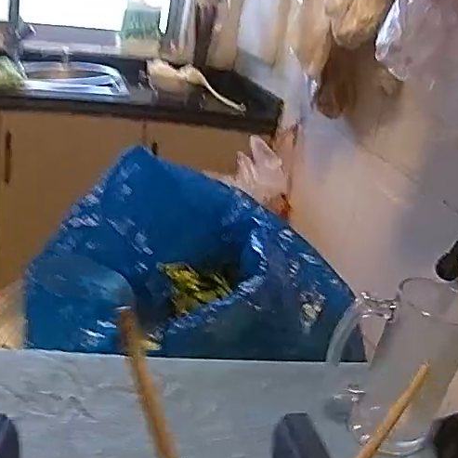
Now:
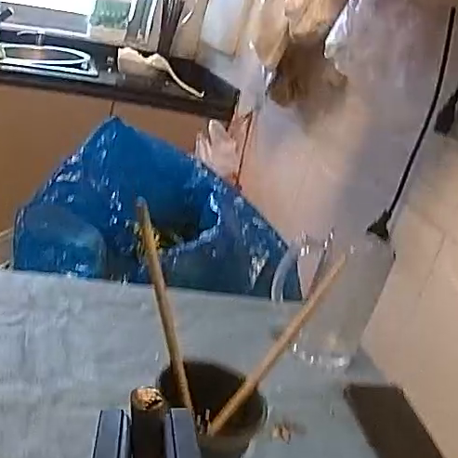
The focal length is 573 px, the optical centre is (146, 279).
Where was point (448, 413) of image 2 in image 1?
out of view
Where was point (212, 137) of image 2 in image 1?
[255, 155]
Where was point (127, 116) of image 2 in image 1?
[157, 141]
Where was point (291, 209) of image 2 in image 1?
[347, 237]
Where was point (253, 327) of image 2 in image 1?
[304, 405]
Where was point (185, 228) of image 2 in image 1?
[226, 268]
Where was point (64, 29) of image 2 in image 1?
[92, 44]
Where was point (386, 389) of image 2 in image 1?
out of view
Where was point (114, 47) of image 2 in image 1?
[145, 62]
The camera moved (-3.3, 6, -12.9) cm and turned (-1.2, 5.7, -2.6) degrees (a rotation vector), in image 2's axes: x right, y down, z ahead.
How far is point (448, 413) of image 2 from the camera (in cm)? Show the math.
In image 1: out of view, so can't triangulate
Estimated depth: about 67.3 cm
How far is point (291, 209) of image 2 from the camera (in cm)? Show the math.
In image 1: (347, 237)
Lens distortion: too large to triangulate
Estimated depth: about 119.8 cm
